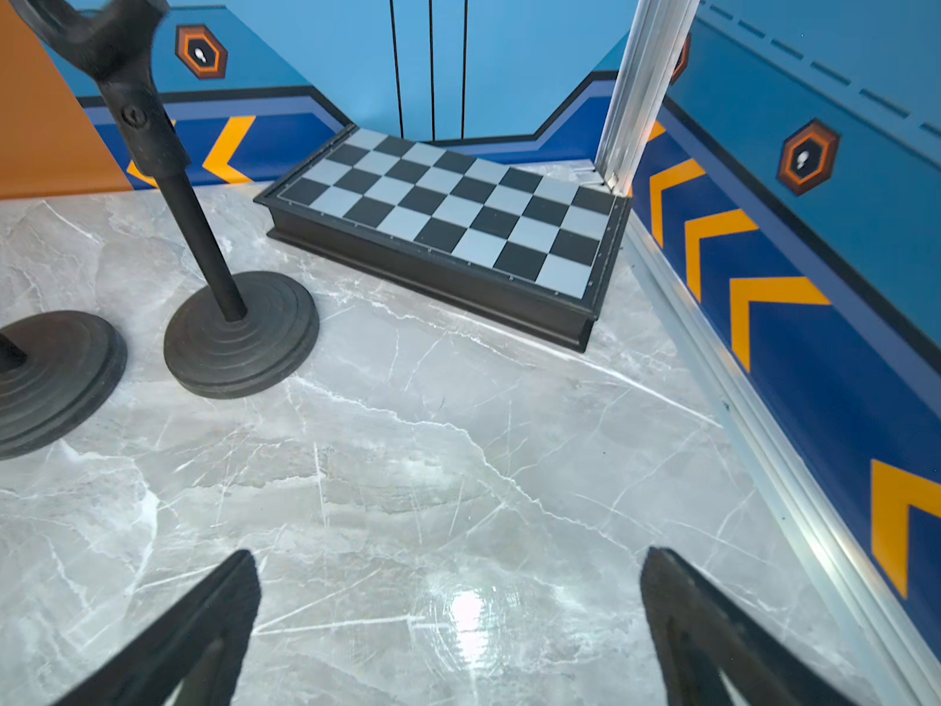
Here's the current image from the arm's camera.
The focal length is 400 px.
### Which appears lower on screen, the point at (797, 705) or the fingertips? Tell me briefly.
In the frame, the point at (797, 705) appears lower than the fingertips.

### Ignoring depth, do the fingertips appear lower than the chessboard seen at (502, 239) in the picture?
Yes.

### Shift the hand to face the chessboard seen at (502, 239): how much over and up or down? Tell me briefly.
About 1.5 inches right and 0.5 inches up.

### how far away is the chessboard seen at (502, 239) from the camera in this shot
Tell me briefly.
Estimated at 13.1 inches.

